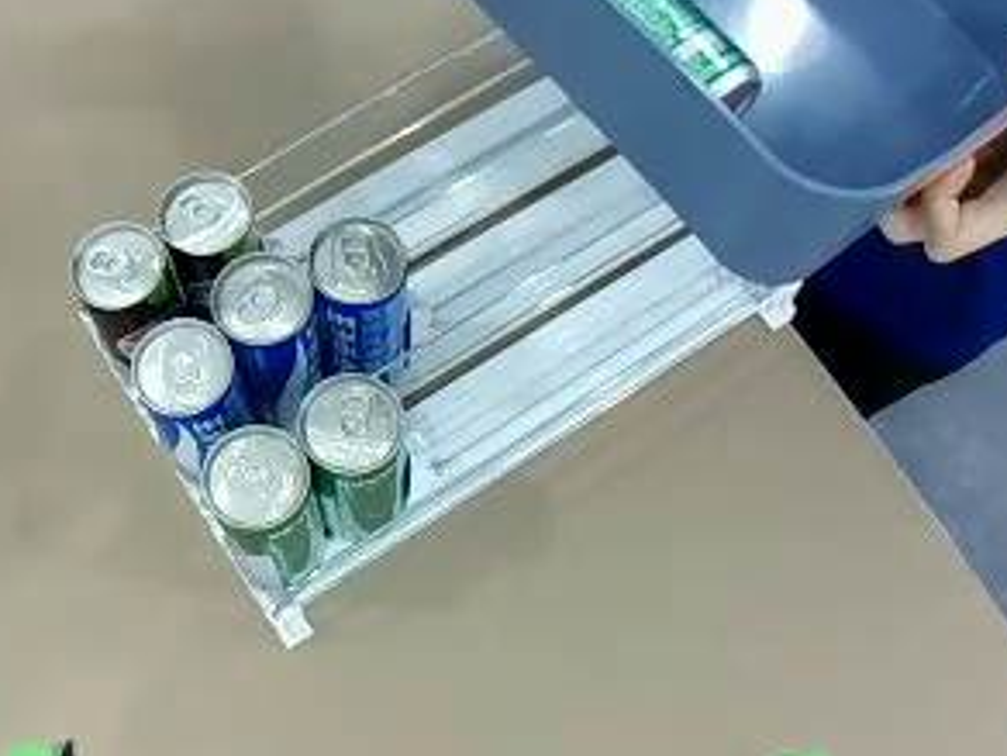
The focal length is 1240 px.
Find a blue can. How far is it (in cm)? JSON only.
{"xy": [184, 367], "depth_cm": 60.6}
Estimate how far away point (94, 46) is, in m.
0.847
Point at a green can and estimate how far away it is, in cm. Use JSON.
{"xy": [353, 419], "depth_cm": 59.8}
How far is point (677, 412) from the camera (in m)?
0.744
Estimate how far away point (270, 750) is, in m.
0.683
